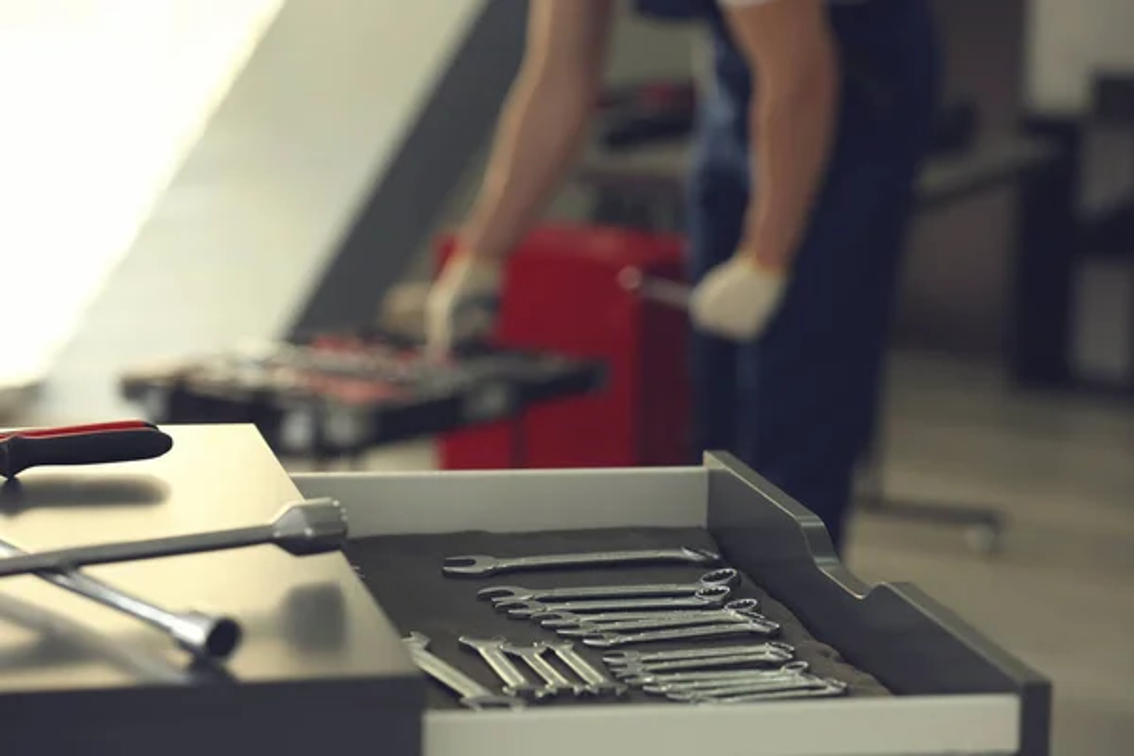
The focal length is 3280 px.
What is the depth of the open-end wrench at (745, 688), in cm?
230.3
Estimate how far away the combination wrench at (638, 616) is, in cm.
245.7
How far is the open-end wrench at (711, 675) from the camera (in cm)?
233.2
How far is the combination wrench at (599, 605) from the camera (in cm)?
248.2
